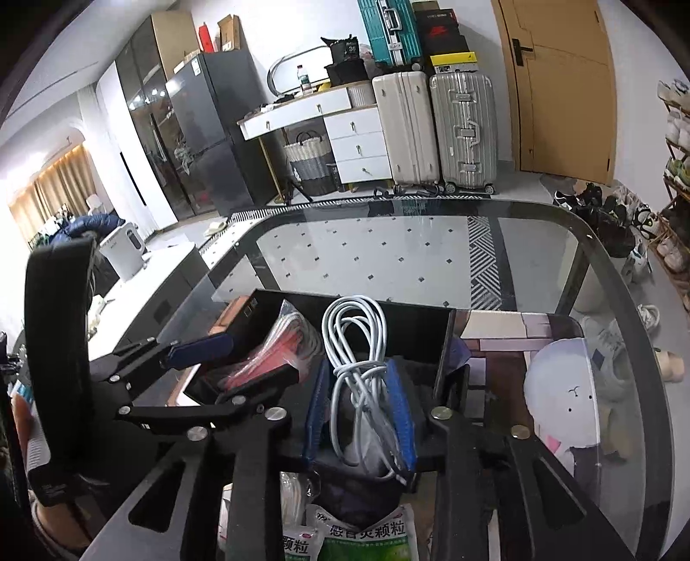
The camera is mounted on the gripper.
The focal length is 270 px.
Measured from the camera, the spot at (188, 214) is 229.6 centimetres away.
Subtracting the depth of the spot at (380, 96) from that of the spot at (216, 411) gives -104.3 centimetres.
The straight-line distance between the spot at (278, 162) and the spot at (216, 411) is 218.8 centimetres.
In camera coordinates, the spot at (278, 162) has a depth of 187.4 centimetres.
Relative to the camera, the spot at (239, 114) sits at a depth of 150.2 centimetres.
